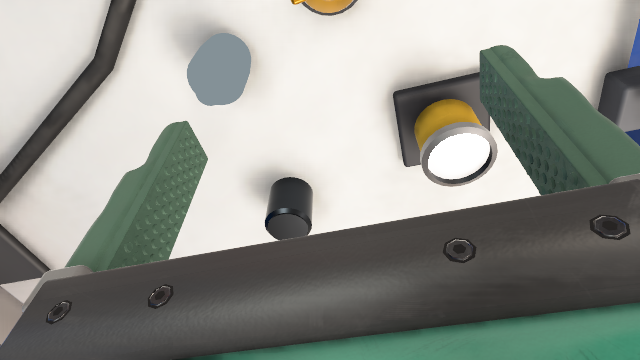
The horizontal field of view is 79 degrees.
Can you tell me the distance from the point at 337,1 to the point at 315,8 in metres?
0.019

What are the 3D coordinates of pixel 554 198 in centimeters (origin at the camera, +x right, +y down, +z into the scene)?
(3.7, 0.3, 6.1)

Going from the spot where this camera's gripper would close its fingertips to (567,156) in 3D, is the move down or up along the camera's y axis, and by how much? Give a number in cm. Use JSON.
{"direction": "down", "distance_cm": 2.2}

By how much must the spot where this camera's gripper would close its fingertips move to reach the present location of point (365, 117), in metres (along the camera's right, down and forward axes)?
(0.043, -0.037, 0.248)

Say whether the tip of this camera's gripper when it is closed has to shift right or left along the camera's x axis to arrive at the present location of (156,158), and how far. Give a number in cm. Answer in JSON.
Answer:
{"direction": "left", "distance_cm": 6.1}

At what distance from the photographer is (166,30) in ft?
1.132

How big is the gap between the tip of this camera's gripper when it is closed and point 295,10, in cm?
21.9

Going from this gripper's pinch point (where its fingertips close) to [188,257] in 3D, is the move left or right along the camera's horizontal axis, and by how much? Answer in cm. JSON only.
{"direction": "left", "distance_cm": 2.9}

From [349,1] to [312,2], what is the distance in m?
0.029

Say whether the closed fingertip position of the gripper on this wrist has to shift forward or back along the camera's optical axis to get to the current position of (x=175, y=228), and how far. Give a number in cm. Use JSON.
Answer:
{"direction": "back", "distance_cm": 2.0}

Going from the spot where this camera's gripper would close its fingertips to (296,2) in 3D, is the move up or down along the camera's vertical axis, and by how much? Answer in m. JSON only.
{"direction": "up", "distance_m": 0.104}

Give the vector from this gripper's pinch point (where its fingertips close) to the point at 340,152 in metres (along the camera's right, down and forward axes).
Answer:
(0.019, -0.003, 0.276)

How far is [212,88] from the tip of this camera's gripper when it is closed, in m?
0.177

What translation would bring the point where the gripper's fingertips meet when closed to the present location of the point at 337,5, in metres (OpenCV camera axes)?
(0.010, -0.107, 0.147)

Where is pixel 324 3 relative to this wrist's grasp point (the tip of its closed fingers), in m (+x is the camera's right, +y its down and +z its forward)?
(0.000, -0.107, 0.144)

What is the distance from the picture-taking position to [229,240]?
1.705 ft

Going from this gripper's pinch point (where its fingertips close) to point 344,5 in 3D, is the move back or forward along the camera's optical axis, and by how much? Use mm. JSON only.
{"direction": "forward", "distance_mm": 150}

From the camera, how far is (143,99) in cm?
38.9

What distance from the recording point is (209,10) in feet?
1.095
